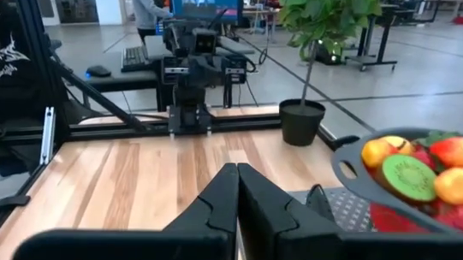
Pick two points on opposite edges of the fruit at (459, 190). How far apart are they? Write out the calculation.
Physical size ~ 3.0 cm
Edge pixels: (459, 168), (459, 204)
Size in the image = 204 - 168 = 36 px
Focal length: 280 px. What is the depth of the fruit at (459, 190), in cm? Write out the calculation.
Distance = focal length * physical size / size in the image = 280 * 3.0 / 36 = 23.3 cm
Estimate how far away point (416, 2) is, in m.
4.697
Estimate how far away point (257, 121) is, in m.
0.857
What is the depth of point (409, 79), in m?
4.022
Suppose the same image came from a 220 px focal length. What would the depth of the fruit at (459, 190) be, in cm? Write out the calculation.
Distance = focal length * physical size / size in the image = 220 * 3.0 / 36 = 18.3 cm
